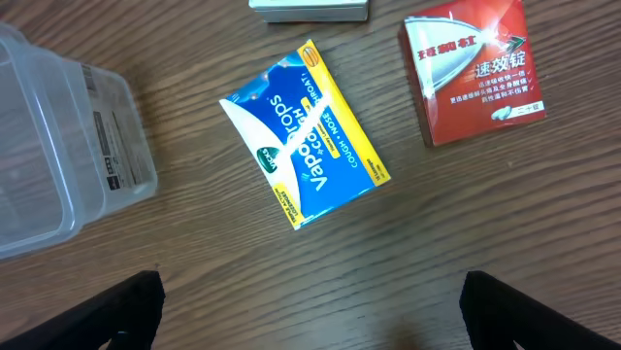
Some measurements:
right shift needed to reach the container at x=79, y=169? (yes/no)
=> no
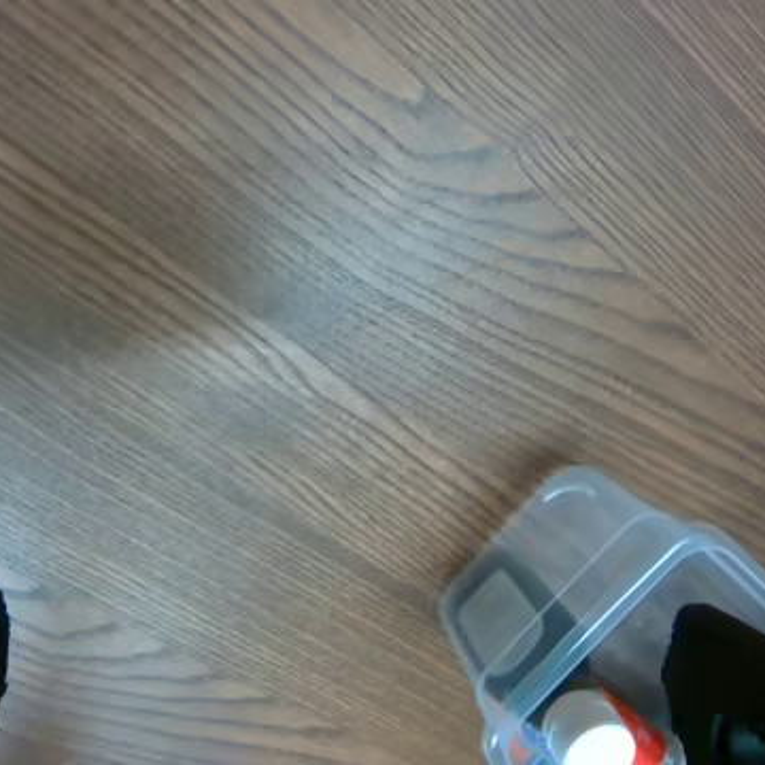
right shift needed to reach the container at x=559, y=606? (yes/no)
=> yes
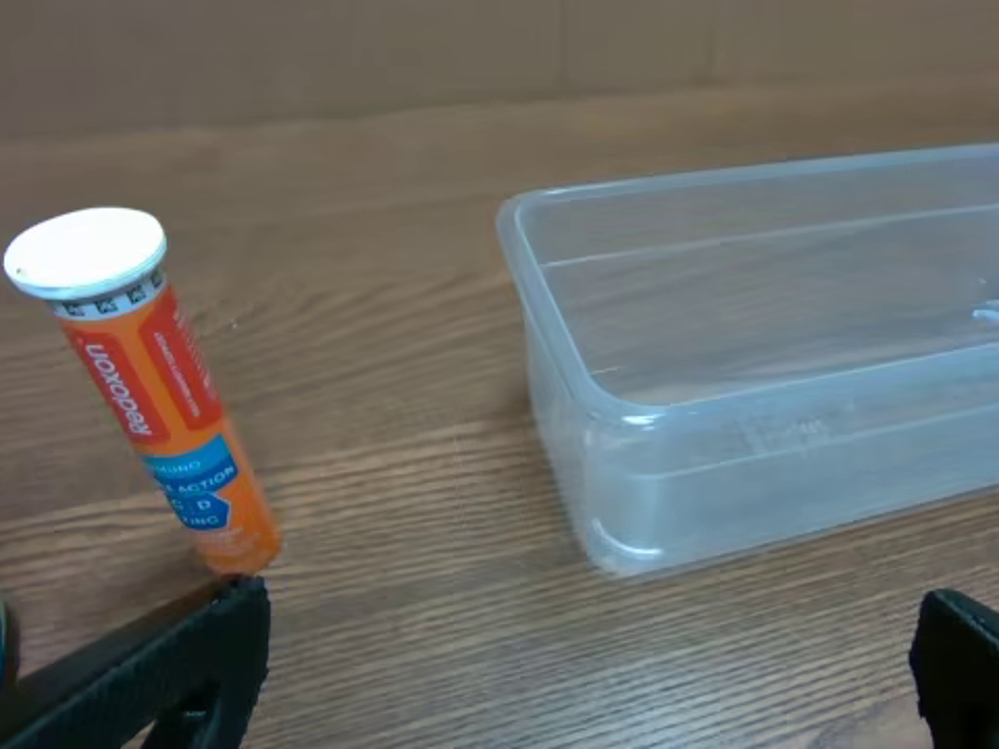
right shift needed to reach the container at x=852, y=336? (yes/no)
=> yes
